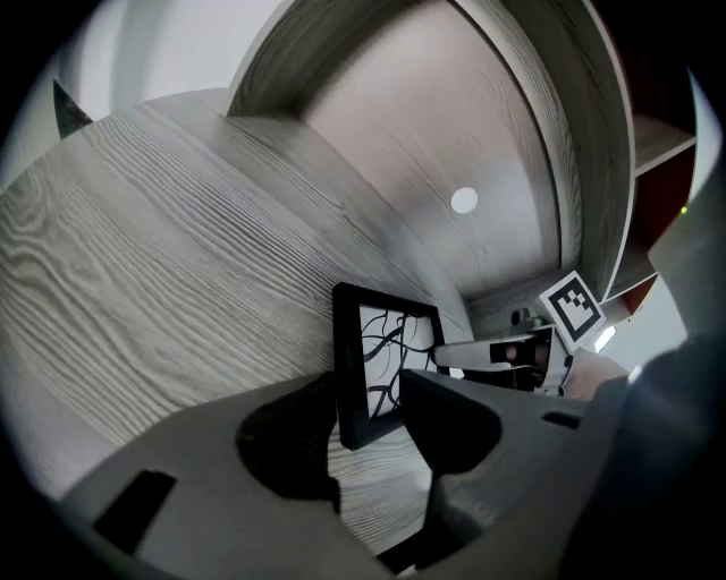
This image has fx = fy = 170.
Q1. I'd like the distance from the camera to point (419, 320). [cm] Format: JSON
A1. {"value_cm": 18.3}

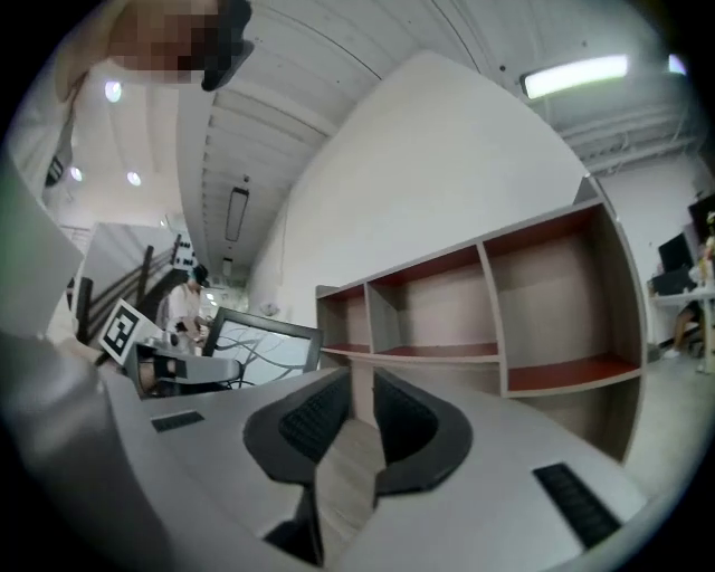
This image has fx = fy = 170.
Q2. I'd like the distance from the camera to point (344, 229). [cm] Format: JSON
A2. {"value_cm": 86.6}

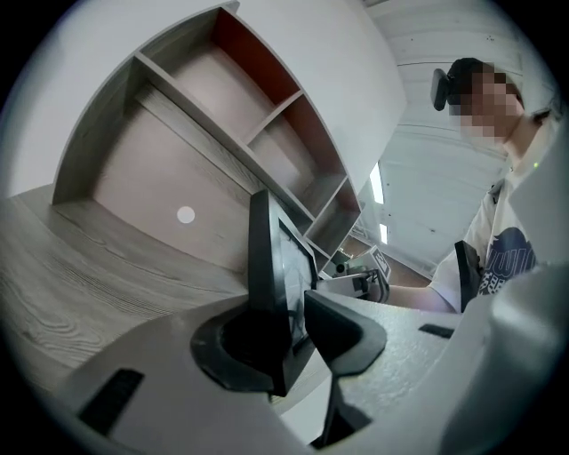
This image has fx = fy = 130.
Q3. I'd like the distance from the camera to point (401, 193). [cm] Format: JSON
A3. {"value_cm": 222.4}

